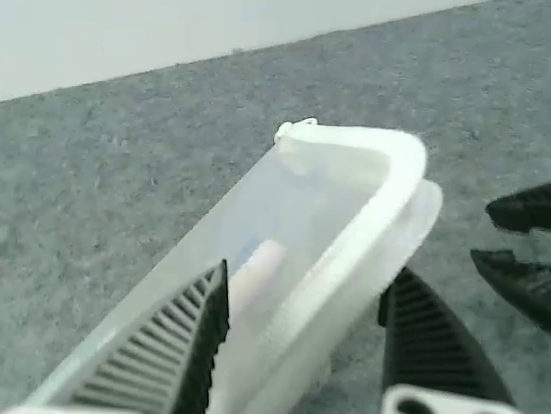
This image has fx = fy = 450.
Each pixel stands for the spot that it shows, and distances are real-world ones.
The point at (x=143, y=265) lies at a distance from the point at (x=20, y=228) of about 9.3 cm.
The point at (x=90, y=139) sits 35.7 cm from the camera.
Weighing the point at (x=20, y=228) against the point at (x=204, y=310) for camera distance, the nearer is the point at (x=204, y=310).
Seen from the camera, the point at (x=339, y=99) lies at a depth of 38.5 cm.
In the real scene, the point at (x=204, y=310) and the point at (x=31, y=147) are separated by 30.8 cm, point to point.
